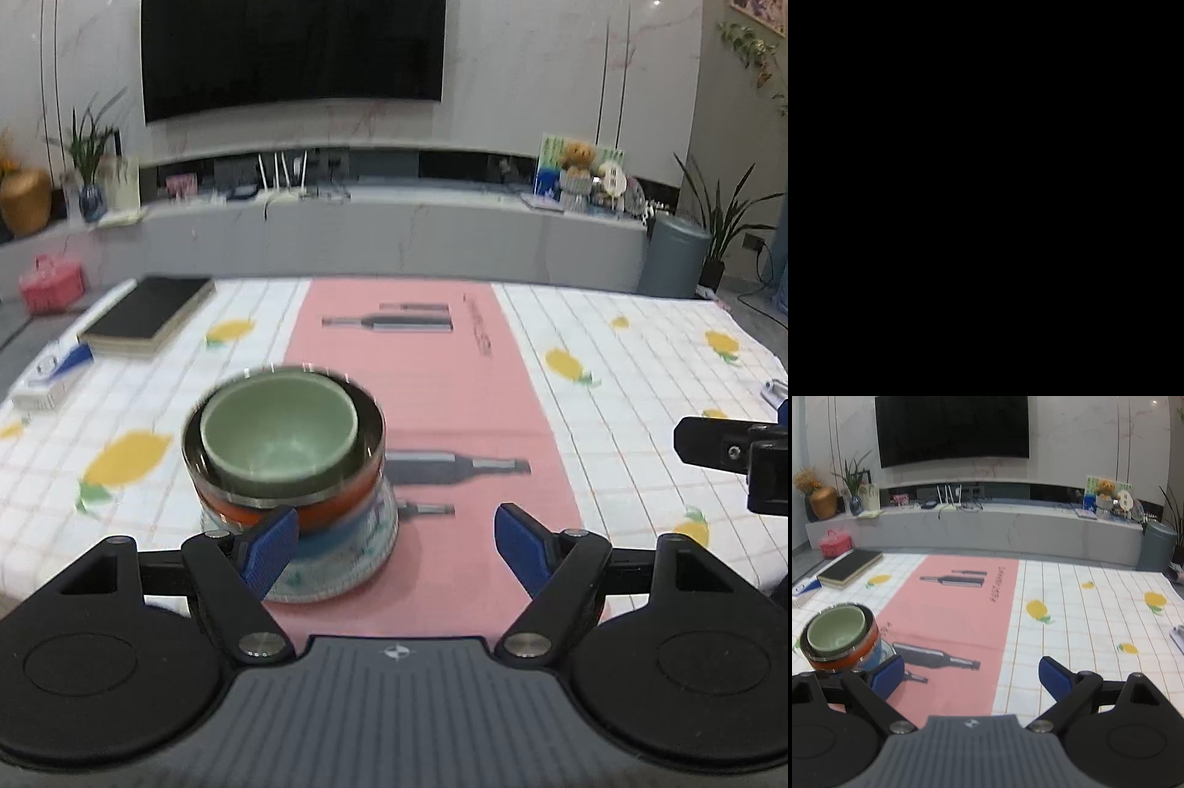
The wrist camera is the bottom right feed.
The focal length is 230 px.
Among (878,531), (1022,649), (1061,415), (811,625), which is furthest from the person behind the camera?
(878,531)

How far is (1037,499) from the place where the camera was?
179.7cm

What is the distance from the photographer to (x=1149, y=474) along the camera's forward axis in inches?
55.18

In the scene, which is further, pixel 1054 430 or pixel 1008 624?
pixel 1054 430

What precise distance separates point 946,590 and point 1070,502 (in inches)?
62.48

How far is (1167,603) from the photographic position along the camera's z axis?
52.6 cm

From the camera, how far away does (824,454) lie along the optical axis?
5.603ft

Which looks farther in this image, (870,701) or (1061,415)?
(1061,415)

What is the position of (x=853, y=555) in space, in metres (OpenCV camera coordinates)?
(-0.471, -0.135, 0.735)

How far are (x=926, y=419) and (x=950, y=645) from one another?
1.77 metres

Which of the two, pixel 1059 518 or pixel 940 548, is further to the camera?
pixel 940 548

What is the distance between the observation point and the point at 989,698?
1.097ft

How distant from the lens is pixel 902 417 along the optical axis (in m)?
1.41

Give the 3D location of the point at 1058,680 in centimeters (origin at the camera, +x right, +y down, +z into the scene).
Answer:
(3.6, 4.3, 10.9)

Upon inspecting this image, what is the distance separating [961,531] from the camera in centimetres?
173.1

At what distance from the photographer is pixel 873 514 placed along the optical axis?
1.79 meters

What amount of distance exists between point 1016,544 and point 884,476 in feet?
4.39

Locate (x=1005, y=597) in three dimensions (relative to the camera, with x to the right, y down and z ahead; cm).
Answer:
(4.1, 1.2, 55.5)

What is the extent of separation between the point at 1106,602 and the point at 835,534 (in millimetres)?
2189

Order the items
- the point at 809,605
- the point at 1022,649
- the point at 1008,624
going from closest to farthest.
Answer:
1. the point at 1022,649
2. the point at 1008,624
3. the point at 809,605

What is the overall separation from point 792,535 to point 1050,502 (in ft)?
8.82

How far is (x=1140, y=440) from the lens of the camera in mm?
1270

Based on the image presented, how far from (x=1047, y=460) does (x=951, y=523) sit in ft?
2.90
